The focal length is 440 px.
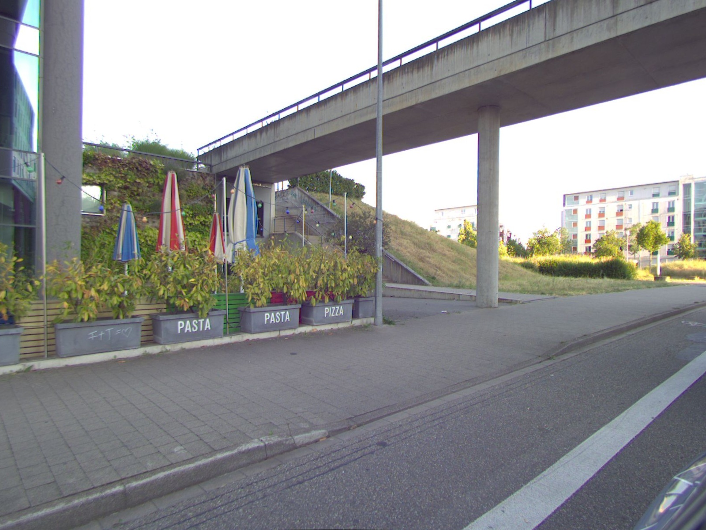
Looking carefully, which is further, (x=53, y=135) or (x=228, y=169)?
(x=228, y=169)

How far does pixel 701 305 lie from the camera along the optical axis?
1429 centimetres

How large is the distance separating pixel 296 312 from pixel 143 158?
14658 mm

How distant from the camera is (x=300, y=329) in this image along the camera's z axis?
313 inches

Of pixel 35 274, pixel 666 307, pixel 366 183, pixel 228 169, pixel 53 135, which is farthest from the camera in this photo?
pixel 366 183

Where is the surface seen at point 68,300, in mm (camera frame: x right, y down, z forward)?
(-3780, 458, 5675)

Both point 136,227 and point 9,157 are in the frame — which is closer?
point 9,157

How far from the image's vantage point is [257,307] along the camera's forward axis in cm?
721

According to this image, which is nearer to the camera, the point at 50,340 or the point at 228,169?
the point at 50,340

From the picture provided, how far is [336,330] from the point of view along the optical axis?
26.8 feet

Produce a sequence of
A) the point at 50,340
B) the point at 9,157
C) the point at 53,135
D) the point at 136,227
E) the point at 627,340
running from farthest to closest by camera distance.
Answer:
the point at 136,227, the point at 9,157, the point at 627,340, the point at 53,135, the point at 50,340

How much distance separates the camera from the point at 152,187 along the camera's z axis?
1916 cm

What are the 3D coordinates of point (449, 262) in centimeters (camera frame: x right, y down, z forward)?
(555, -17, 2539)

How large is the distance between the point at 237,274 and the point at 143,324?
5.24 feet

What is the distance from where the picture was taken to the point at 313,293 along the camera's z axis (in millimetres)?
8677

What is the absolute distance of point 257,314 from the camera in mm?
7229

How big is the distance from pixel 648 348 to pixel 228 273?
7.10m

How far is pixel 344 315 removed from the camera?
858cm

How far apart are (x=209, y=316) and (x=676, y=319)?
1107 cm

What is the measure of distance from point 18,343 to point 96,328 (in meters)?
0.94

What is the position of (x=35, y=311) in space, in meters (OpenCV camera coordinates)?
(-4.14, 0.58, 5.57)

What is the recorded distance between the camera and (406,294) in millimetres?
16850

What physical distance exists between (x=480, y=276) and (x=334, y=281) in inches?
238
